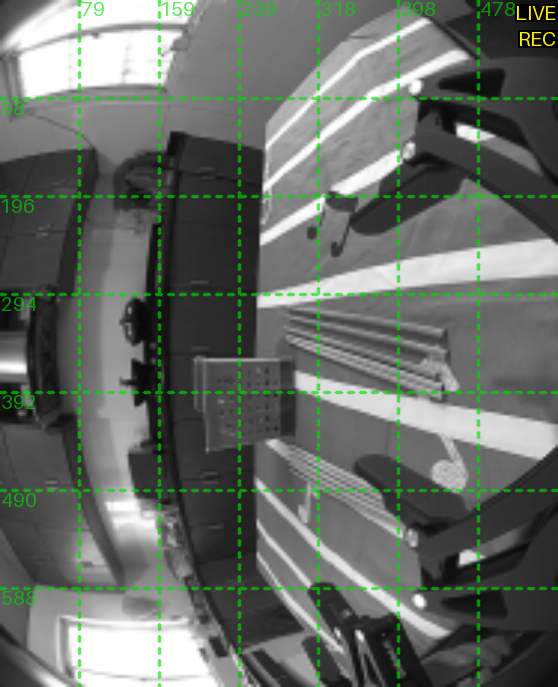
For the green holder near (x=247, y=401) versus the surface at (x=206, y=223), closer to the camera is the green holder near (x=247, y=401).
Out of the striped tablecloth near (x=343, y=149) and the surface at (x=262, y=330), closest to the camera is the striped tablecloth near (x=343, y=149).
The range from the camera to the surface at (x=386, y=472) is 3.7 inches.
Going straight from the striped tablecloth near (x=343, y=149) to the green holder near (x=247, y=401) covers 15.5 inches.
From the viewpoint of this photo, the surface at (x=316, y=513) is 13.9 inches away.
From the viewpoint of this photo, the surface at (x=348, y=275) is 12.1 inches away.
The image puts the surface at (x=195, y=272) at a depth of 57.5 inches.
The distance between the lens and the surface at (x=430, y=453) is 7.9 inches.
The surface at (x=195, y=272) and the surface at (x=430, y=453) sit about 59.0 inches from each other.
